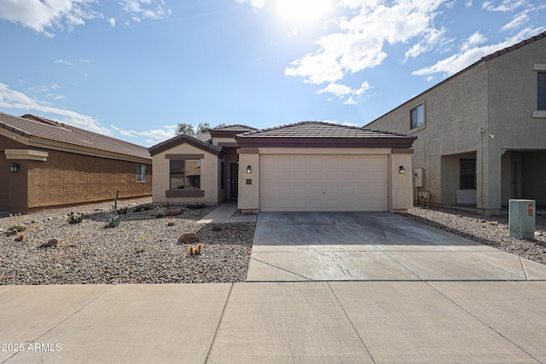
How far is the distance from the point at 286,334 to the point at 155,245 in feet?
14.3

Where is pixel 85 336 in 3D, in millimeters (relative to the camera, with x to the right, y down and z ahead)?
(-2027, 1672, 2832)

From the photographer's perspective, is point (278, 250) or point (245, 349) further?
point (278, 250)

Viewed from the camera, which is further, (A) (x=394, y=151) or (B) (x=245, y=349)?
(A) (x=394, y=151)

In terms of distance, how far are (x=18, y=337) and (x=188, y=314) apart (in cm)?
176

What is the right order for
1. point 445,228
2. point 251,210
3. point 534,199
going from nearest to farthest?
point 445,228 < point 251,210 < point 534,199

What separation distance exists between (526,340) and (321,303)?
7.18ft

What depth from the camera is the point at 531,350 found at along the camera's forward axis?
2.63m

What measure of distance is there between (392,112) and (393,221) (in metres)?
10.8

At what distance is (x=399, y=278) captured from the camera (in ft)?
14.4

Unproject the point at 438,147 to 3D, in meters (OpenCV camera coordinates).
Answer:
(8.42, -1.77, 13.27)

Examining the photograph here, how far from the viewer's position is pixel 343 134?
1113 cm

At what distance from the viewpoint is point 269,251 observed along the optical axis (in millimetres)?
5777

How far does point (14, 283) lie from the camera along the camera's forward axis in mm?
4172

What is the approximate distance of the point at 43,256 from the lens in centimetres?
534

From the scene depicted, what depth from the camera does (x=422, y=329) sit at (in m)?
2.97

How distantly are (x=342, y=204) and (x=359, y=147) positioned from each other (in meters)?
2.48

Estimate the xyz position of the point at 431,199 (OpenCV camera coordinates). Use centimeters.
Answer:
(841, 95, 1391)

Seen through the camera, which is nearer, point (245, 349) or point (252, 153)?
point (245, 349)

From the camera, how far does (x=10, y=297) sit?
12.2 ft

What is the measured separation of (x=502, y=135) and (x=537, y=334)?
34.8 feet

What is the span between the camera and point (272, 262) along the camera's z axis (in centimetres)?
509

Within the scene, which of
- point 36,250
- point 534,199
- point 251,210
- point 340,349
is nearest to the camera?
point 340,349
